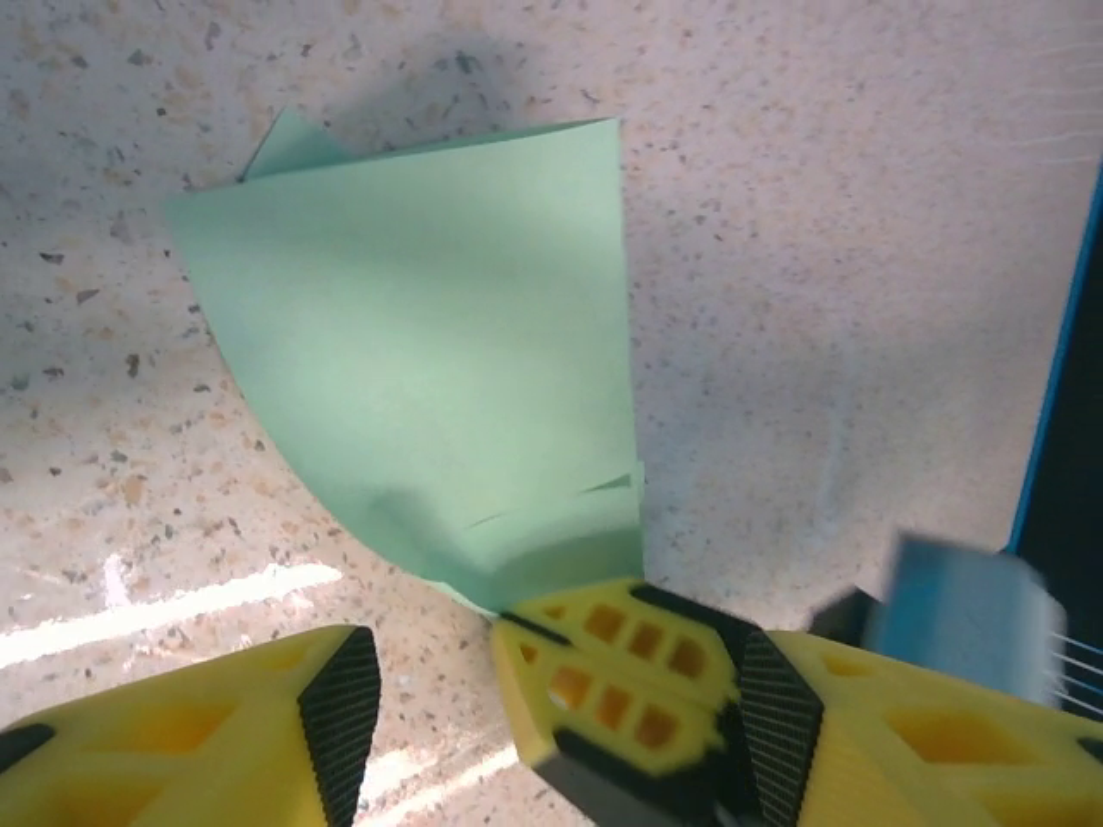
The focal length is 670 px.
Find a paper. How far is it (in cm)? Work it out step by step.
Location: (416, 309)
Opposite edges: (391, 155), (420, 576)
Apparent size = √((420 − 391)² + (576 − 155)²) = 422 px
Actual size ≈ 10.4 cm
Distance from the camera = focal length × actual size / apparent size = 670 × 10.4 / 422 = 16.5 cm
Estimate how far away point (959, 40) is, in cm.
31.6
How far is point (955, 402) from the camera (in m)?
0.418
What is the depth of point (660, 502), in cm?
24.1
